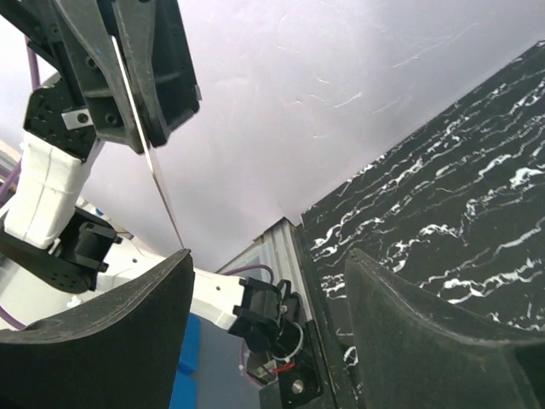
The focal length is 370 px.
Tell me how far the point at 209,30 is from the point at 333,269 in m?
0.467

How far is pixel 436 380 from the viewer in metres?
0.064

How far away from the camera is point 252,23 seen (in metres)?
0.627

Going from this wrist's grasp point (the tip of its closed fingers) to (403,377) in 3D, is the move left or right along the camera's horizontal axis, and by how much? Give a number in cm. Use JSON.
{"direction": "right", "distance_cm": 3.7}

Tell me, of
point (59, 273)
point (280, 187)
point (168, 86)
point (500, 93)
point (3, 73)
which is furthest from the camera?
point (280, 187)

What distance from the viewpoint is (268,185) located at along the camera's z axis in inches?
31.82

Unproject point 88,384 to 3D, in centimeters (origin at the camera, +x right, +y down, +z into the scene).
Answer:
(-3.2, 3.1, 6.3)

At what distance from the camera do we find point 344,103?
724 mm

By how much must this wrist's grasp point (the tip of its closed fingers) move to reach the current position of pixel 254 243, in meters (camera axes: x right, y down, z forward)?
(-0.037, 0.075, 0.744)

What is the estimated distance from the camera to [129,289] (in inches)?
3.84

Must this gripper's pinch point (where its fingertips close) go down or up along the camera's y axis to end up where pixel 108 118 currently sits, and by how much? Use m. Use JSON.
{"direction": "up", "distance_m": 0.065}

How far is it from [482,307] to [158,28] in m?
0.468

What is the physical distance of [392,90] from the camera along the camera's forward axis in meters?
0.721

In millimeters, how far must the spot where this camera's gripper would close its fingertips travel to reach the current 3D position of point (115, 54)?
104

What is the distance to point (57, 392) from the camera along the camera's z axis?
5.7cm

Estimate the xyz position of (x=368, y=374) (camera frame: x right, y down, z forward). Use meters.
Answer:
(0.029, 0.051, 0.110)

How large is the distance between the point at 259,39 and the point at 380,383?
64.1 cm

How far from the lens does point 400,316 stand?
82 millimetres

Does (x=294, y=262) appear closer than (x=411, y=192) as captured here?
No

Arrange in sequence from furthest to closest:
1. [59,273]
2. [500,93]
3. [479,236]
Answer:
1. [500,93]
2. [479,236]
3. [59,273]

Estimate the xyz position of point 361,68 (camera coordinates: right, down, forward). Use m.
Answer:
(0.166, -0.254, 0.690)

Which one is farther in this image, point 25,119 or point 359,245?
point 359,245

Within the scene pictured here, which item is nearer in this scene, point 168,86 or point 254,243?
point 168,86

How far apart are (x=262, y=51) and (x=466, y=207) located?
16.83 inches

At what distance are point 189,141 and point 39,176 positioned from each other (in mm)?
388

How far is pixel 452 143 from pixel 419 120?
11.5cm

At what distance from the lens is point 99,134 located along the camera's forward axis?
200 millimetres
